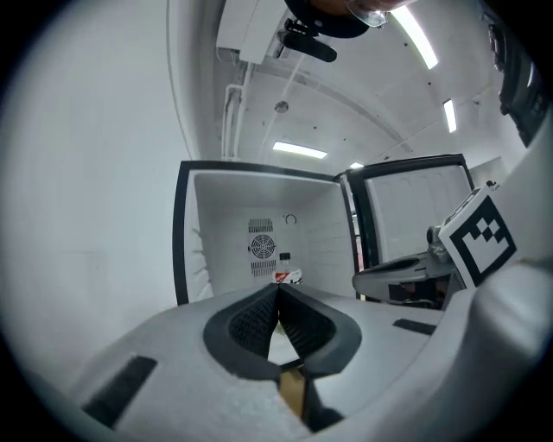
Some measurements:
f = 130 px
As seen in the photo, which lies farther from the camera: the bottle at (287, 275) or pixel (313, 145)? It would be pixel (313, 145).
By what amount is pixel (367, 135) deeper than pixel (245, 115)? Pixel (367, 135) sits 0.52 meters further back.
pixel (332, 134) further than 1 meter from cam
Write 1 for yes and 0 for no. 1
